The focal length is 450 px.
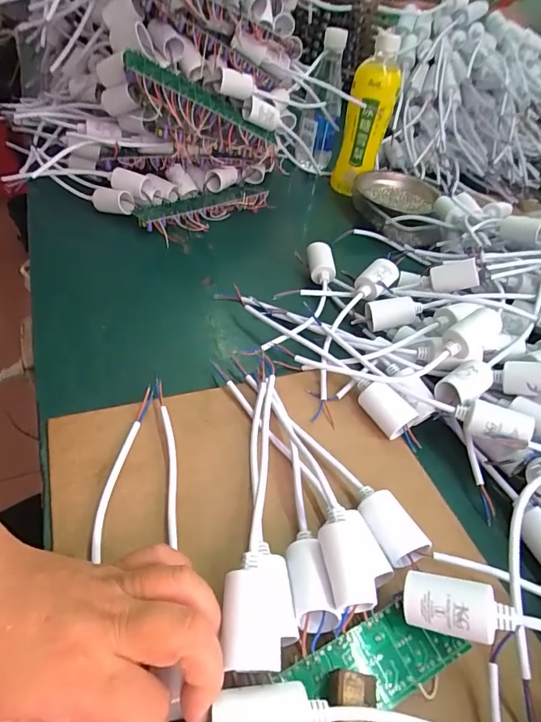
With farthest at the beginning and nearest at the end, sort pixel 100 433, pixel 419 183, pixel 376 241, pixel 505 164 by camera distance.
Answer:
pixel 505 164 → pixel 419 183 → pixel 376 241 → pixel 100 433

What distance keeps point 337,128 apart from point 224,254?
357 mm

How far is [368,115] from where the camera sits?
0.597 metres

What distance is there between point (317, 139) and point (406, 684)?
729 millimetres

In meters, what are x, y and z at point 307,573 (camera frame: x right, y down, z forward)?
(0.021, 0.121, 0.256)

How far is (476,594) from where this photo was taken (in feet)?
0.756

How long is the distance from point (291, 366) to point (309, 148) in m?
0.477

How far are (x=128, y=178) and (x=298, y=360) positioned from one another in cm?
34.4

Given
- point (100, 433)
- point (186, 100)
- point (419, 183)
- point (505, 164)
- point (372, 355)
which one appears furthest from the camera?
point (505, 164)

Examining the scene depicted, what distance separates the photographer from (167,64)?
20.62 inches

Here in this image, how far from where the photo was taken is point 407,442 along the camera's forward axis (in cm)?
36.3

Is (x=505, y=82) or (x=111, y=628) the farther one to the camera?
(x=505, y=82)

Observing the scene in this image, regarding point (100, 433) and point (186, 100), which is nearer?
point (100, 433)

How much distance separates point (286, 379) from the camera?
0.399 m

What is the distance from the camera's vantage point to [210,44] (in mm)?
547

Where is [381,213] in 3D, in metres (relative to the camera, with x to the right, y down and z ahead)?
(0.146, -0.194, 0.591)

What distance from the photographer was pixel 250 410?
360mm

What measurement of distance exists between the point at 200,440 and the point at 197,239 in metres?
0.309

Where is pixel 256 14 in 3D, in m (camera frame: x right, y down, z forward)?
(-0.017, -0.441, 0.572)

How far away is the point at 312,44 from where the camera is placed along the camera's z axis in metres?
1.003

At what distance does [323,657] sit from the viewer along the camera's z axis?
0.779ft

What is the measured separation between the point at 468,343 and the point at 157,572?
0.290 m
